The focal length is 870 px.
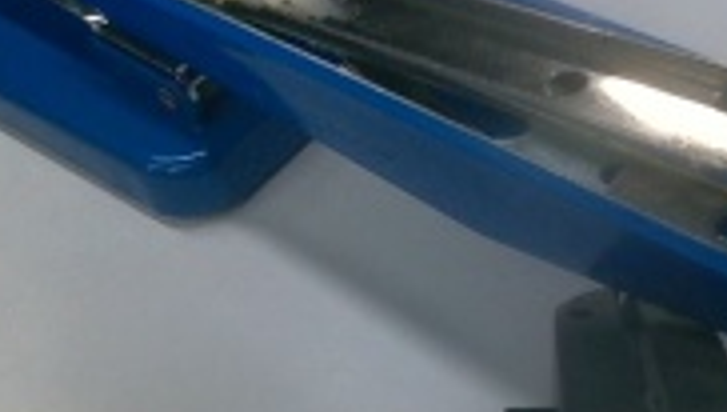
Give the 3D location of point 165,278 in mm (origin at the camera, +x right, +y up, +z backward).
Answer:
(-28, -11, -135)

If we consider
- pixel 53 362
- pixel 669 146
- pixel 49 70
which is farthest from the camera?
pixel 49 70

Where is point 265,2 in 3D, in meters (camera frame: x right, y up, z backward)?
(-0.012, 0.026, -0.119)

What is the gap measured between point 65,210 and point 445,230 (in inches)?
2.35

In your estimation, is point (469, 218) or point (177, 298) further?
point (177, 298)

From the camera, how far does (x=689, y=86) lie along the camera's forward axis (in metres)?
0.09

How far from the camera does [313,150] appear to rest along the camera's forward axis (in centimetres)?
14.6

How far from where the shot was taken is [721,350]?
0.08m

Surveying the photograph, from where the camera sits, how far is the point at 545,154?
0.09 m

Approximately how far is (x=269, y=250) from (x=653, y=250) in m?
0.07

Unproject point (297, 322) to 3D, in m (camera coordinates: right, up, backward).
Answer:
(-0.009, -0.017, -0.126)

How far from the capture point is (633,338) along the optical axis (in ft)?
0.29

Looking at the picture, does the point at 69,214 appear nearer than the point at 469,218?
No

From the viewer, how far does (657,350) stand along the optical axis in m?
0.08

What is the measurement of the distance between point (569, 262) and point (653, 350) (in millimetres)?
14

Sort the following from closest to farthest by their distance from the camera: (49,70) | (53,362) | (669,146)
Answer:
(669,146) < (53,362) < (49,70)

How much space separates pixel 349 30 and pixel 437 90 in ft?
0.05

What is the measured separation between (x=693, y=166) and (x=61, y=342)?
92 millimetres

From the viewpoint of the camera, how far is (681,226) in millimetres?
82

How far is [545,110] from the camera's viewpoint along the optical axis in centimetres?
9.3

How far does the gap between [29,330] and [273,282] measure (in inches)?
1.37

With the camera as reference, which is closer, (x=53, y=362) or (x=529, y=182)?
(x=529, y=182)

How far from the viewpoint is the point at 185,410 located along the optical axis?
0.12 metres
